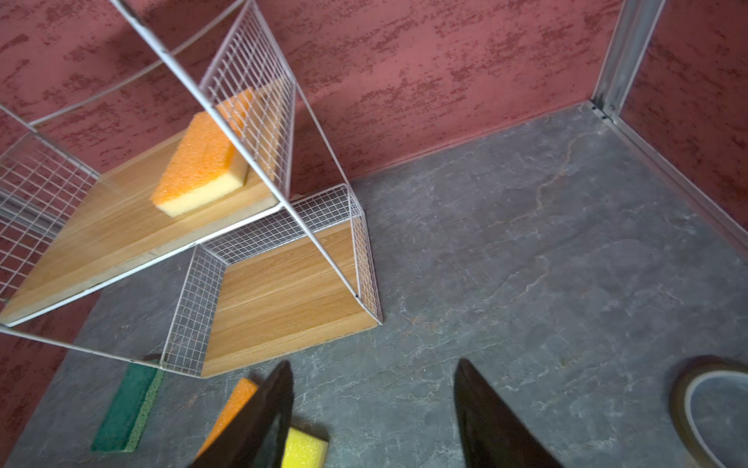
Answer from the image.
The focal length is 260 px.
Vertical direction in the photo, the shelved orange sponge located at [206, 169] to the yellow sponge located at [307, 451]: down.
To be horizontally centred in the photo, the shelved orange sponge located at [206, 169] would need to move right.
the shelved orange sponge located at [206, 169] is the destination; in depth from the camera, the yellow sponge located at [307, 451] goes closer
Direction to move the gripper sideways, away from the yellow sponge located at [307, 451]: right.
